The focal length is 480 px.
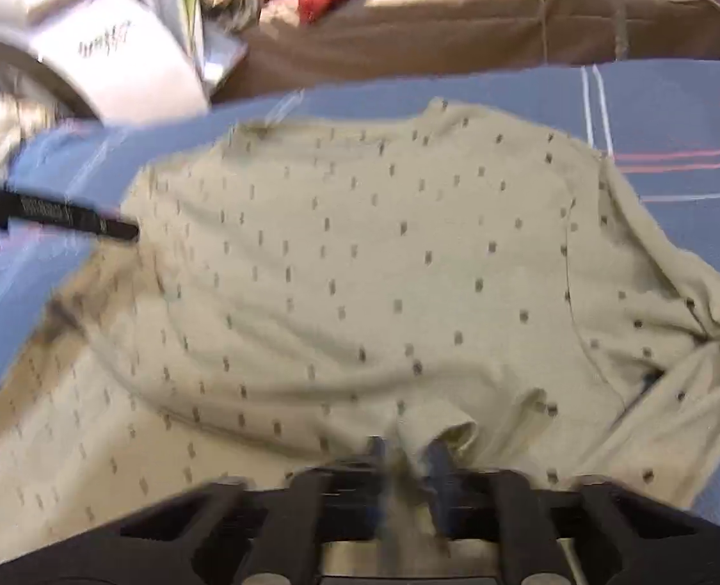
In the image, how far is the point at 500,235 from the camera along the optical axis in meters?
0.26

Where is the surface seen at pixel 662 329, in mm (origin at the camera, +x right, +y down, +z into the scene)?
(137, 14, 187)

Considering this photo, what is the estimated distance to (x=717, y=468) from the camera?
0.15 metres

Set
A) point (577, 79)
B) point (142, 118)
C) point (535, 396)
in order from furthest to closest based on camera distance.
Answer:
point (142, 118) > point (577, 79) > point (535, 396)

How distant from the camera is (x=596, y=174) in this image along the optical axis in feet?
0.89

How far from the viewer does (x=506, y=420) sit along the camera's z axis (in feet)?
0.61

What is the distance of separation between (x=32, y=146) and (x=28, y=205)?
0.76 m

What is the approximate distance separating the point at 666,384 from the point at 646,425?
2.1cm

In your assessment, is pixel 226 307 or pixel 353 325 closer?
pixel 353 325

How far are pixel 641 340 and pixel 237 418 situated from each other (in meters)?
0.20

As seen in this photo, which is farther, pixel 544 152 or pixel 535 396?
pixel 544 152

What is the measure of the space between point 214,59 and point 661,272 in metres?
1.27

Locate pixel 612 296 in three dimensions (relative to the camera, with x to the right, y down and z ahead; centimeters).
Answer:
(12.0, 0.0, 20.7)

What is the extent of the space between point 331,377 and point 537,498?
6.06 inches

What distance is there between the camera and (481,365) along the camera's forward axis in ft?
0.67

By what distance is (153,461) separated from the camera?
24.3cm

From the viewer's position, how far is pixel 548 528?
0.221 feet

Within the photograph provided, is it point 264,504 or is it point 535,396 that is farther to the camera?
point 535,396

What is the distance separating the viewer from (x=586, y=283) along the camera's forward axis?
0.22 meters

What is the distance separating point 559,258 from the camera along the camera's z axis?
233mm

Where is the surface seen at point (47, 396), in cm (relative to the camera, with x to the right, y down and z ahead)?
(-24.9, 7.3, 31.4)

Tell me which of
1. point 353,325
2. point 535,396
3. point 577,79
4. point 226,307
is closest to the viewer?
point 535,396

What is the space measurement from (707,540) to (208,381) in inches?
9.69
